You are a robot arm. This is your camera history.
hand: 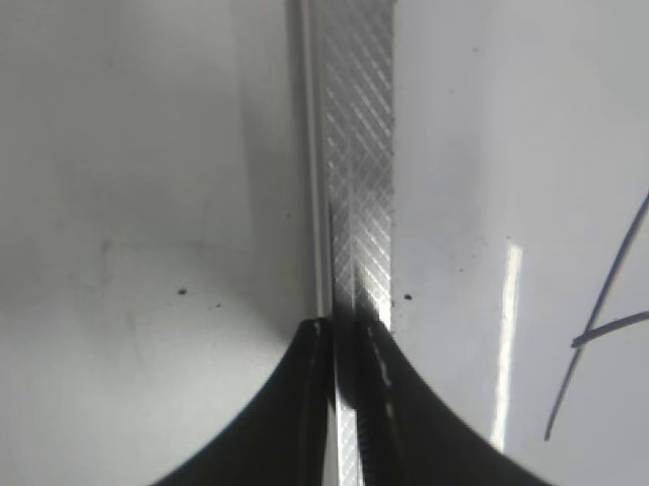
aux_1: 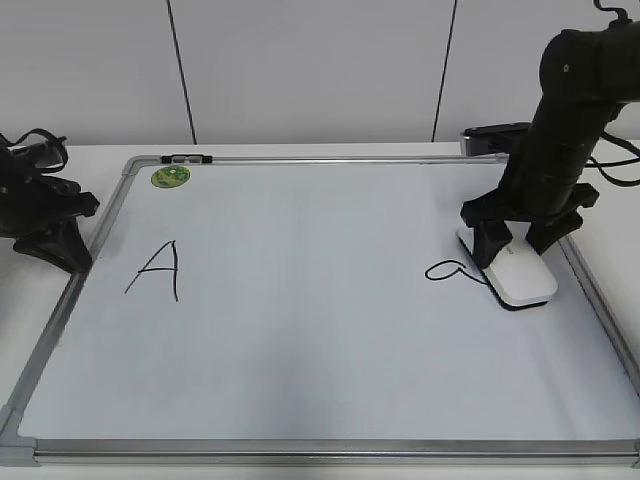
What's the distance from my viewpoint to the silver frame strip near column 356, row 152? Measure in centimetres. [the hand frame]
10 cm
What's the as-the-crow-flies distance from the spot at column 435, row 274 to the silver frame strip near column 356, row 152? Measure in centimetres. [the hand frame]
4 cm
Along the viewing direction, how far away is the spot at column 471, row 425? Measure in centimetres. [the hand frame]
14 cm
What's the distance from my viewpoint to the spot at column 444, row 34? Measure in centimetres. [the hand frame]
11 cm
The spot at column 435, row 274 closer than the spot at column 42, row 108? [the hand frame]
no
